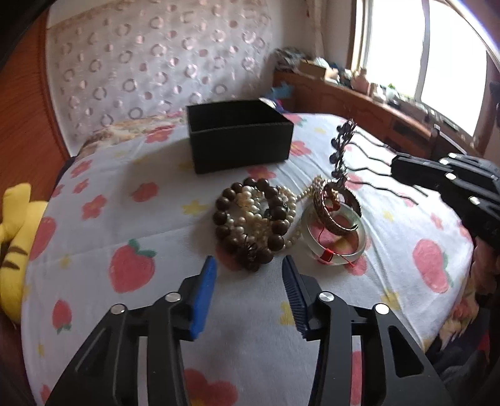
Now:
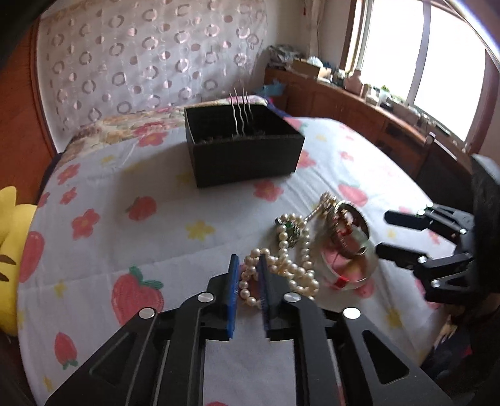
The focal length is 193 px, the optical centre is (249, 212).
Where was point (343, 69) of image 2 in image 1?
[349, 69]
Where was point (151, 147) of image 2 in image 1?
[157, 142]
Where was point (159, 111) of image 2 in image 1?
[170, 116]
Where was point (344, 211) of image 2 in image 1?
[334, 192]
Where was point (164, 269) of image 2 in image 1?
[159, 240]
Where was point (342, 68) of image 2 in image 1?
[349, 68]
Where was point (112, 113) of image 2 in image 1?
[123, 119]
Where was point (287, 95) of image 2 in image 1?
[295, 97]
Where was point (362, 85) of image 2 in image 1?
[369, 84]
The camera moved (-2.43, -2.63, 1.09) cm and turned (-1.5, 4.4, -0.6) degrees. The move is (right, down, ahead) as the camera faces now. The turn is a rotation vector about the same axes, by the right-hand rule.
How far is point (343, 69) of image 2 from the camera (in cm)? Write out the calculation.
Same point in image 1: (349, 69)
Lens distortion: too large to triangulate
Depth by eye ≈ 135.0 cm
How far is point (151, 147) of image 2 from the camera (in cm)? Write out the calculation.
Same point in image 1: (157, 142)
Lens distortion: too large to triangulate
Depth by eye ≈ 26.5 cm
